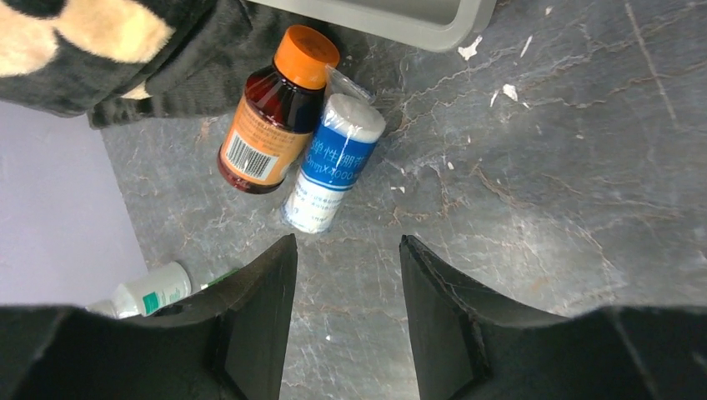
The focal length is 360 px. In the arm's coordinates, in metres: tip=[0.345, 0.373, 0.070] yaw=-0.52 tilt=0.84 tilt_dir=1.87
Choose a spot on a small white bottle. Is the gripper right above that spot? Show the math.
Small white bottle: at (154, 292)
Where the gripper would land: (417, 203)
Error right in the picture ≈ -0.299 m
Error up in the picture ≈ -0.168 m
Picture right, in the arm's axes = (cos(yaw), sin(yaw)) = (cos(-0.52), sin(-0.52)) = (0.868, -0.497)
Picture up, in the arm's axes = (-sin(yaw), cos(yaw)) = (0.497, 0.868)
Move = error right × picture right + error up × picture up = -0.299 × (0.868, -0.497) + (-0.168) × (0.497, 0.868) = (-0.343, 0.003) m
New position = tip + move = (0.345, 0.373) + (-0.343, 0.003) = (0.002, 0.376) m
Distance to move = √((-0.343)² + 0.003²) = 0.343 m
Lined up (within 0.02 m)? 0.343 ≥ 0.02, so no
